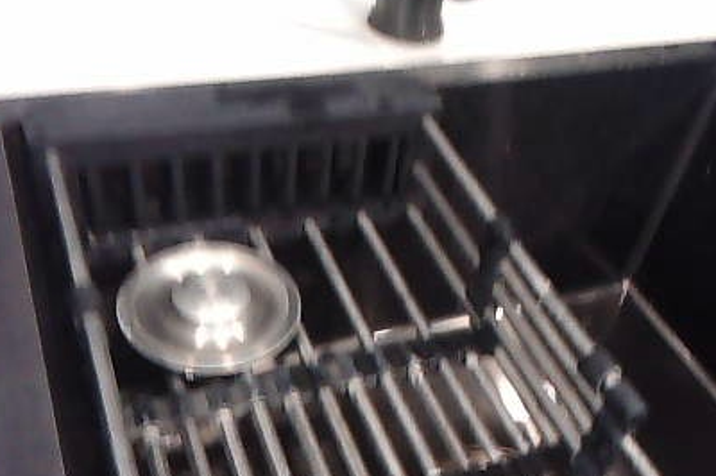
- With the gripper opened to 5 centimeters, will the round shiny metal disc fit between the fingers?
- No.
